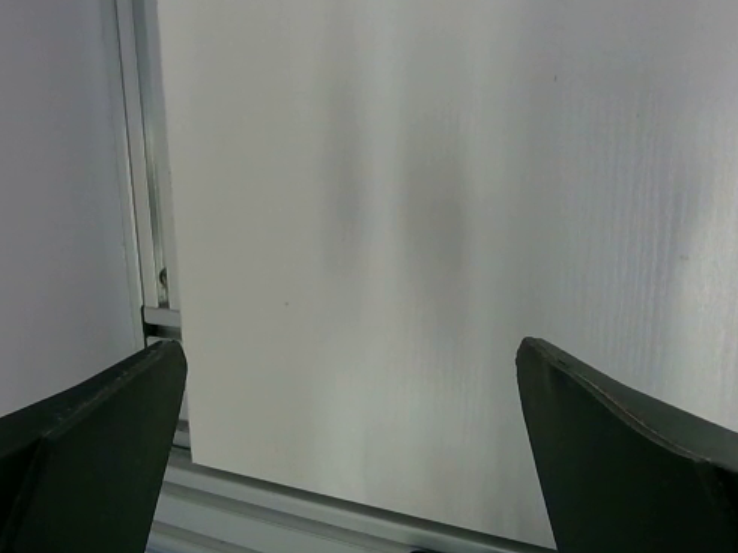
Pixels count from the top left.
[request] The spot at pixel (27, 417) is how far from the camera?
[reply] 9.2 centimetres
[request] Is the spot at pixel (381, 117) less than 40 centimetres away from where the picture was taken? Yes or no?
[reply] yes
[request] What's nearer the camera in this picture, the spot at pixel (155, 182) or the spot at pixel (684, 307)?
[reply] the spot at pixel (684, 307)
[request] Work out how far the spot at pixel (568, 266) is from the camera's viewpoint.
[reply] 23.6 centimetres
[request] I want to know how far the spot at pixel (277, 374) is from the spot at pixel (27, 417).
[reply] 20.9 centimetres
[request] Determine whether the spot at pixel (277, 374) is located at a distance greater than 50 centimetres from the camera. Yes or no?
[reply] no
